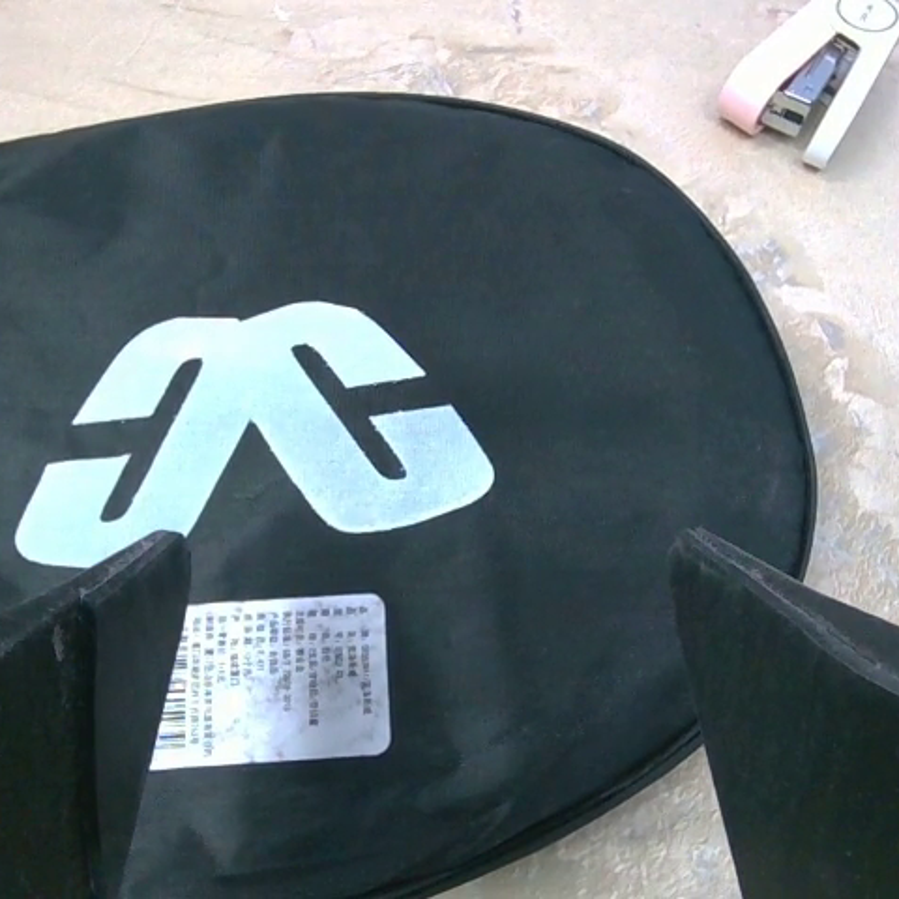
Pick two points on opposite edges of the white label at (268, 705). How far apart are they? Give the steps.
Physical span ≈ 3.4 cm
Opposite edges: (262, 602), (272, 762)
Span in pixels = √((272 − 262)² + (762 − 602)²) = 160 px
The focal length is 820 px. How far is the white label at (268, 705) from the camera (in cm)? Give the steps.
Depth = focal length × physical span / span in pixels = 820 × 3.4 / 160 = 17.4 cm
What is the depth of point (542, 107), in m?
0.282
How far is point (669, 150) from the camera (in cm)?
27.6
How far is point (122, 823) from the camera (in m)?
0.118
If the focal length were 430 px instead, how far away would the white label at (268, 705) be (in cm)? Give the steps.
Depth = focal length × physical span / span in pixels = 430 × 3.4 / 160 = 9.1 cm
